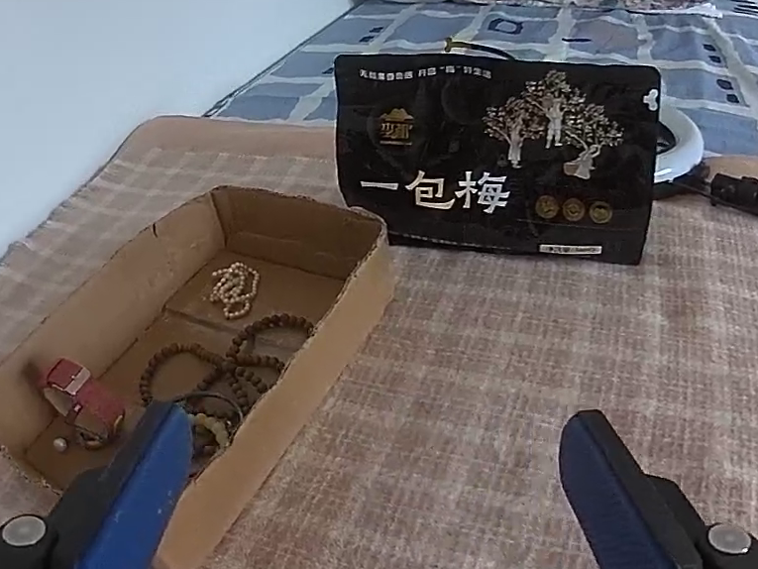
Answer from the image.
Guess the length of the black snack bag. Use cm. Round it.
23 centimeters
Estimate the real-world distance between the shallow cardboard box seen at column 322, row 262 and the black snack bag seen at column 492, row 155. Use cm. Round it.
15 centimeters
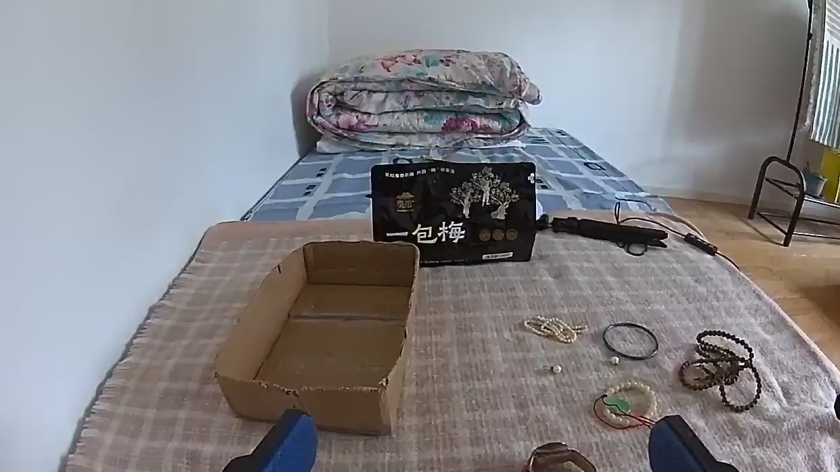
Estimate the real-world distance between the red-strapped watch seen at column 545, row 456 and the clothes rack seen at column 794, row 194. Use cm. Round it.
201 centimeters
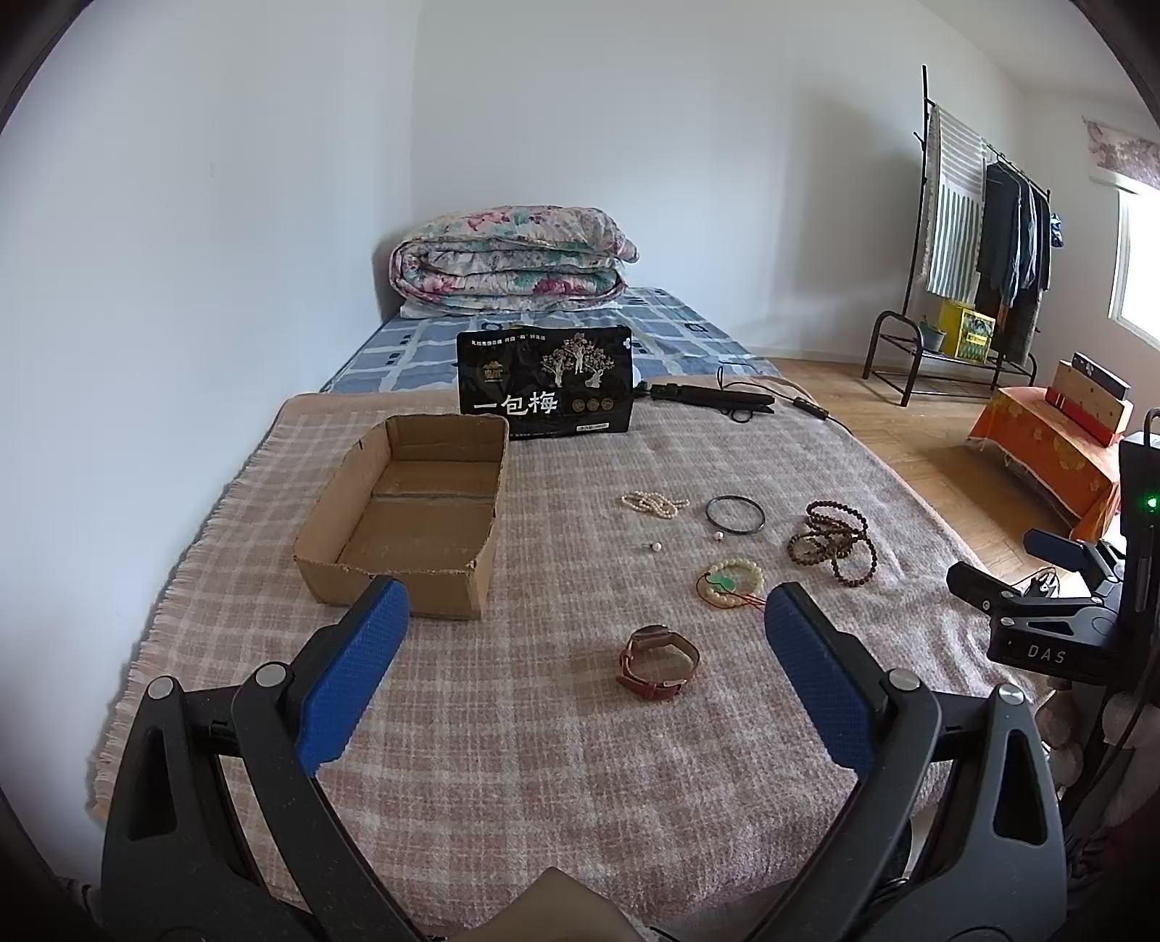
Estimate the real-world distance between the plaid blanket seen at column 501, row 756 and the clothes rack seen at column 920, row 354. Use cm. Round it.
210 centimeters
